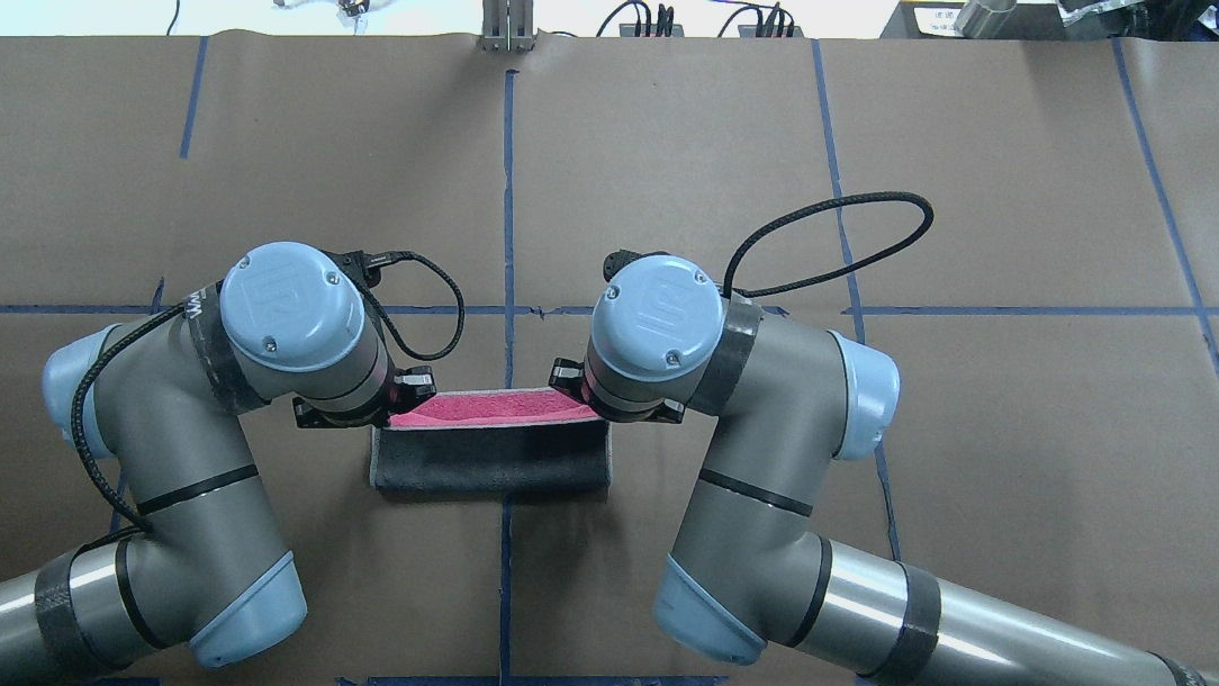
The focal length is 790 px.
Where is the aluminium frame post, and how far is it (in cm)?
(507, 25), 98.9 cm
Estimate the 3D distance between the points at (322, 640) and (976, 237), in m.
0.868
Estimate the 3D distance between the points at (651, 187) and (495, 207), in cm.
19.3
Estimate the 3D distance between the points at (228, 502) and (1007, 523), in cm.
76.2
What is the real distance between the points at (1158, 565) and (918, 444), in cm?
25.7
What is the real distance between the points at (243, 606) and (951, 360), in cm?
78.6
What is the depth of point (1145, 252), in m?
0.933
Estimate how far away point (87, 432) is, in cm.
47.9
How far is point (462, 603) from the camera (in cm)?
78.5
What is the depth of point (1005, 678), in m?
0.467
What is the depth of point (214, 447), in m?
0.483
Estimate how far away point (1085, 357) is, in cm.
88.5
